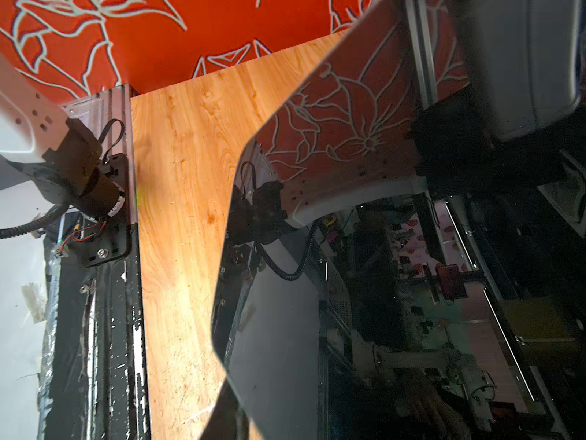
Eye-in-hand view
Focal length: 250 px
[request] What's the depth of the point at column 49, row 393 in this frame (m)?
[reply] Approximately 0.270 metres
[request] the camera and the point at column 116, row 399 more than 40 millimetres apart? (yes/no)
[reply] Yes
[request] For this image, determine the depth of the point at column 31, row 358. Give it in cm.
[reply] Approximately 28.4 centimetres
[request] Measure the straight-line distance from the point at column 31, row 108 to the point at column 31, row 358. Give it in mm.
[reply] Approximately 294 millimetres
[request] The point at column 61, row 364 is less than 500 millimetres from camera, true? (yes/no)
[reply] Yes
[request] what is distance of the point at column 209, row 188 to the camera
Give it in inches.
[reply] Approximately 15.7 inches
